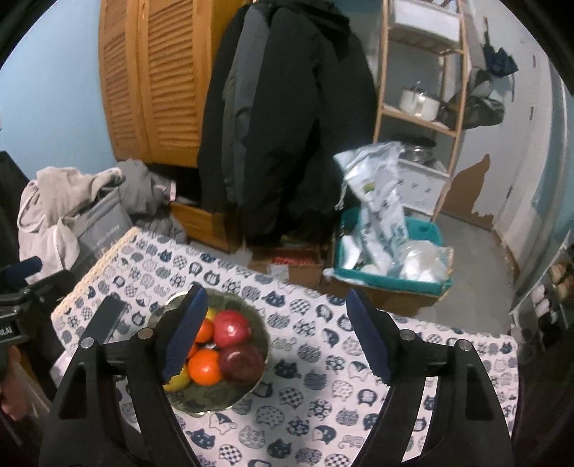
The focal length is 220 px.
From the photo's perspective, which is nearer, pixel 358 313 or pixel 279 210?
pixel 358 313

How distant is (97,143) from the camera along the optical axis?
0.824 m

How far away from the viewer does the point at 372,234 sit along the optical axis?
1.848ft

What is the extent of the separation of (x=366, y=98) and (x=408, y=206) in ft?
1.295

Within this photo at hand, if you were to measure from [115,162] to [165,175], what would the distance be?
1.302 ft

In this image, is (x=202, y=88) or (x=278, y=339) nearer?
(x=278, y=339)

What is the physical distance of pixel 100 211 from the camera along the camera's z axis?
49.9 cm

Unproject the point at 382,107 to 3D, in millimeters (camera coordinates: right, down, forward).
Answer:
(331, -394, 562)

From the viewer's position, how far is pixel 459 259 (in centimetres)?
99.2

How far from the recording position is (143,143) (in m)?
0.798

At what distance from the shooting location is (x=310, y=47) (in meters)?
0.408

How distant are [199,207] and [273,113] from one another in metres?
0.591

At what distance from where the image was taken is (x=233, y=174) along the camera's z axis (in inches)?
24.31

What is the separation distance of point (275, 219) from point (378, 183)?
1.041 feet

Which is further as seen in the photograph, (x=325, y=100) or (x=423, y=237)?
(x=423, y=237)

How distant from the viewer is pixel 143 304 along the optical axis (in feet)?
1.380

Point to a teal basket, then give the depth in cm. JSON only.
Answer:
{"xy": [425, 228], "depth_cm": 64.5}

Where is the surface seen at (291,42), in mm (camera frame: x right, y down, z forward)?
(35, -466, 394)
